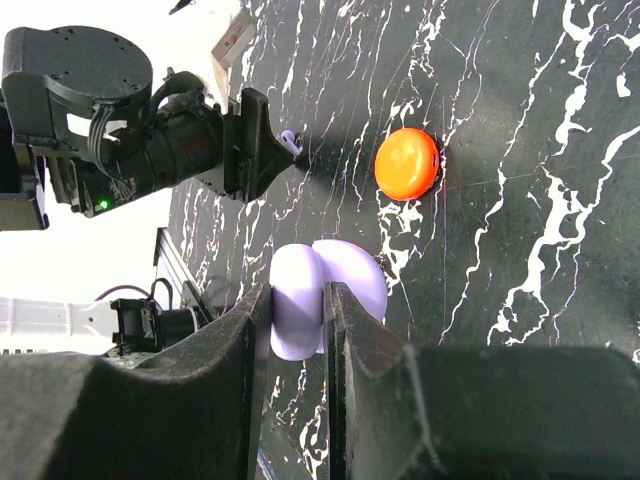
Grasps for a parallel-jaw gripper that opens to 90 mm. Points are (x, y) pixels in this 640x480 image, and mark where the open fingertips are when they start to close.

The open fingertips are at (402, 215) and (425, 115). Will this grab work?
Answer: Yes

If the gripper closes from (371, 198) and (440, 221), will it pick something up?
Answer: No

